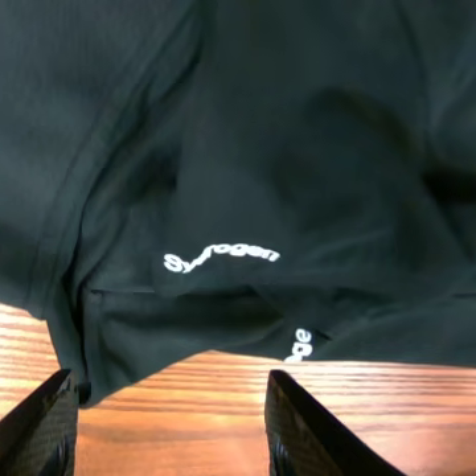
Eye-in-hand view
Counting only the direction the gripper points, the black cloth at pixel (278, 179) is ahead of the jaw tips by 0.124 m.
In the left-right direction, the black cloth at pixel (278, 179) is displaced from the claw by 0.049 m to the right.
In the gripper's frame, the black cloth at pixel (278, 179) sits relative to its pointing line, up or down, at 0.008 m up.
